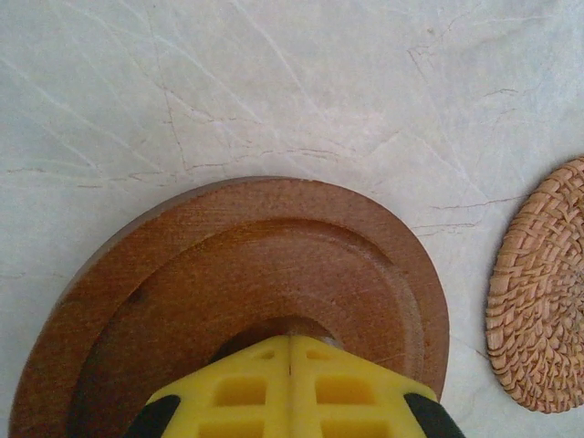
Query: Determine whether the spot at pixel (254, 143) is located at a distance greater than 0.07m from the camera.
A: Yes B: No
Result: A
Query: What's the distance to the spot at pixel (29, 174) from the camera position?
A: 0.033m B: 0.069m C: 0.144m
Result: B
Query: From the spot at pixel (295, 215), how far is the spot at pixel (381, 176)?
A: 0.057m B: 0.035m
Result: B
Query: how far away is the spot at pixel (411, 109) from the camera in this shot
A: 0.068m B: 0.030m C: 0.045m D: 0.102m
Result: D
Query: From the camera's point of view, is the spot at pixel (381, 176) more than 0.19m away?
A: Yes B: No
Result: B
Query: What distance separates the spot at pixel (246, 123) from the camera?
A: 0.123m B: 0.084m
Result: B
